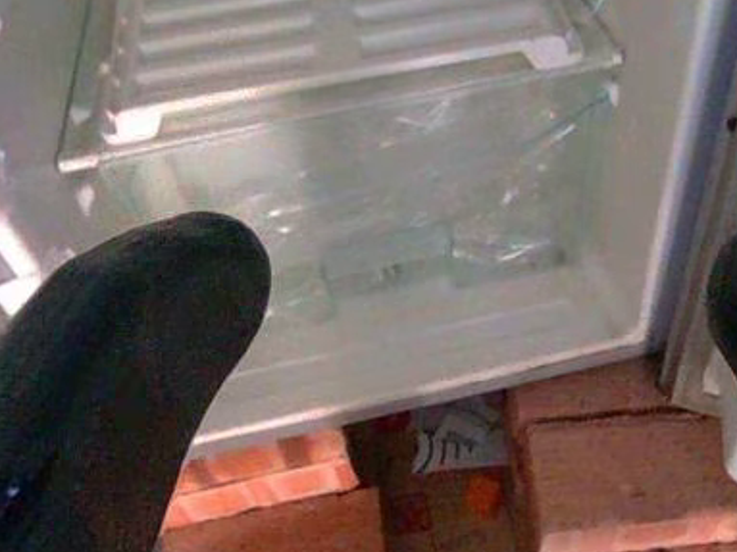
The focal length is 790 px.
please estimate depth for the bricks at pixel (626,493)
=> 59.6 cm
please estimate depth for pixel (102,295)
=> 7.2 cm
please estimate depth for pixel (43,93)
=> 48.4 cm
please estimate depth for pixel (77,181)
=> 51.0 cm
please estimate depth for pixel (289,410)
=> 62.8 cm
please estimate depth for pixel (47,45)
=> 50.2 cm
